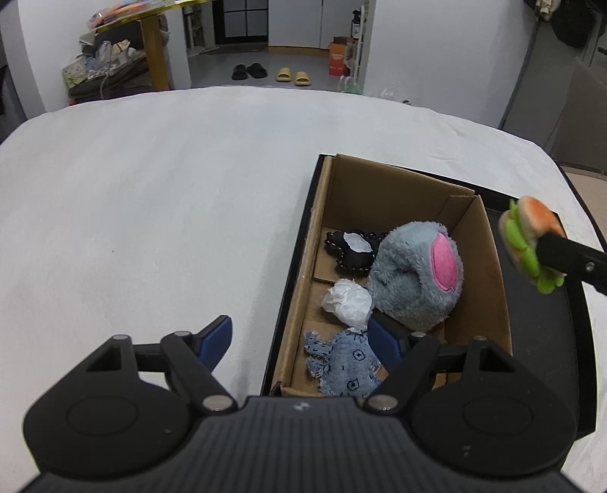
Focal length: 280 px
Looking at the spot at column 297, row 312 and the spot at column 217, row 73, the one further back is the spot at column 217, row 73.
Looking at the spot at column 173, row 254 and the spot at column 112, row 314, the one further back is the spot at column 173, row 254.
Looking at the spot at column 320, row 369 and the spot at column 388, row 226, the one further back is the spot at column 388, row 226.
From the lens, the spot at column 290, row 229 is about 29.9 cm away.
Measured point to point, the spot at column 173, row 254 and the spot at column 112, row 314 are 9.1 cm apart.
